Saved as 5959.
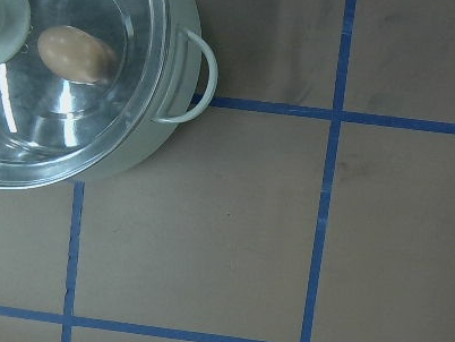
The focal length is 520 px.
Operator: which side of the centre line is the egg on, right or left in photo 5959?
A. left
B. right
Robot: A
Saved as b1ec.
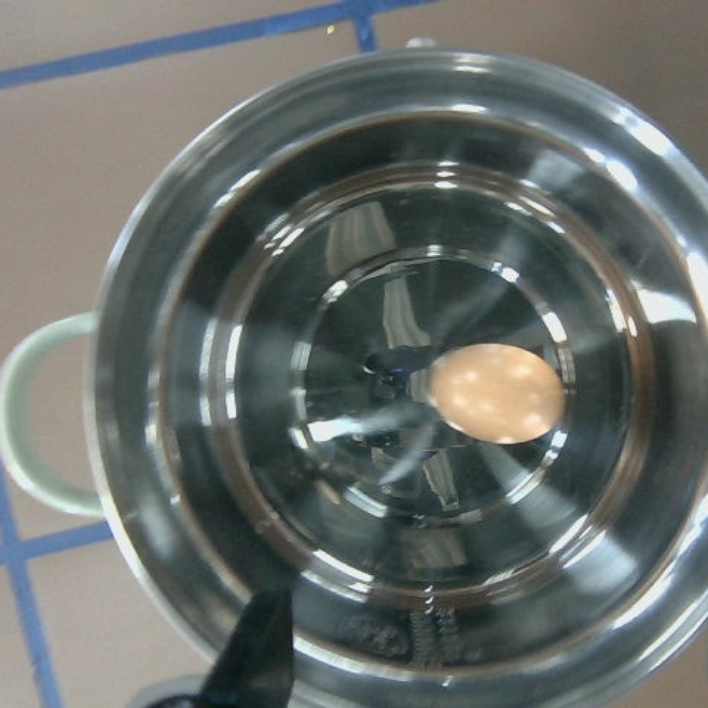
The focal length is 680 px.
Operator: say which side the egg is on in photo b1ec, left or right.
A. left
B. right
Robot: B
